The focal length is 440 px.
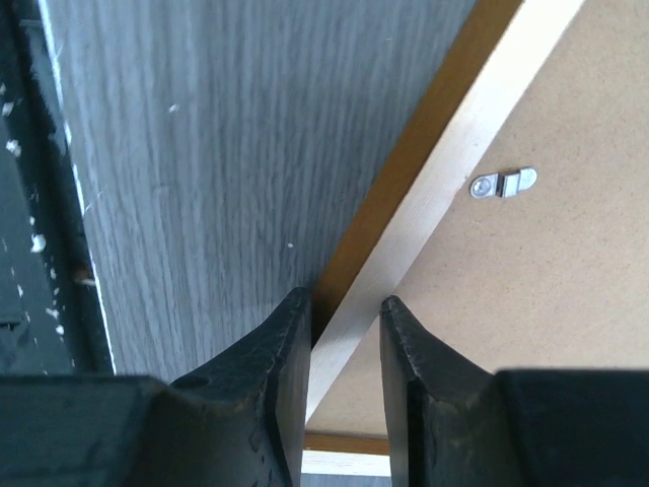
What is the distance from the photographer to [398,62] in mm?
118

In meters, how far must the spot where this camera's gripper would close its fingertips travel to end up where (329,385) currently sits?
0.04

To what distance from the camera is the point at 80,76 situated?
10.5 centimetres

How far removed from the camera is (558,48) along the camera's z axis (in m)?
0.12

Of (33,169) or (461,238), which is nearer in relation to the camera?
(33,169)

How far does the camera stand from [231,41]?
108 mm

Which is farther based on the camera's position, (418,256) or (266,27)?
(418,256)

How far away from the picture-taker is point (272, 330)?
0.11 meters

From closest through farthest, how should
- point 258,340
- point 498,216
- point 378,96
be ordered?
point 258,340, point 378,96, point 498,216

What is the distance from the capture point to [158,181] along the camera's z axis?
12.2cm

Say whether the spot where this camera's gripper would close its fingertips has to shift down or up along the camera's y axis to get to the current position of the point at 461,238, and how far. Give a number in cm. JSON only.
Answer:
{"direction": "up", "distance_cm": 2.2}

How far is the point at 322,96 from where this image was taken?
11.9 cm

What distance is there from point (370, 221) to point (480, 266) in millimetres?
50

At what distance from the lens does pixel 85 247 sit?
13.5cm

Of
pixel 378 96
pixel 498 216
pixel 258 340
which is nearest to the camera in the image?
pixel 258 340

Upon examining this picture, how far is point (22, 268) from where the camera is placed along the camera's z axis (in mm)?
127

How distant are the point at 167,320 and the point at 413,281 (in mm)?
85

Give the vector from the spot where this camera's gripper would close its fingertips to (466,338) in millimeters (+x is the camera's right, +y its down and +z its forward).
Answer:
(51, 19, 28)

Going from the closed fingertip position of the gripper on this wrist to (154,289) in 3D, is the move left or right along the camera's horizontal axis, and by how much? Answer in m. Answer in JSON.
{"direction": "left", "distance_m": 0.060}

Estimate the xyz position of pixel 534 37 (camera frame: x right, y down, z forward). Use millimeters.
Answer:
(52, -51, 106)

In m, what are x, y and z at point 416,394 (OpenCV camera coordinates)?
(0.014, 0.023, 0.067)

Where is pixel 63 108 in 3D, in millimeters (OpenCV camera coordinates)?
(-62, -32, 108)

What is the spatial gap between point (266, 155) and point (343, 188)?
0.03m

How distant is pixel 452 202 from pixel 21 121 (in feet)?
0.39

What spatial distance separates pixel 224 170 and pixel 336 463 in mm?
138

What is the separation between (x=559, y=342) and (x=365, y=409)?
3.62 inches

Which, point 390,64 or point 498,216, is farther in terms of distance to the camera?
point 498,216
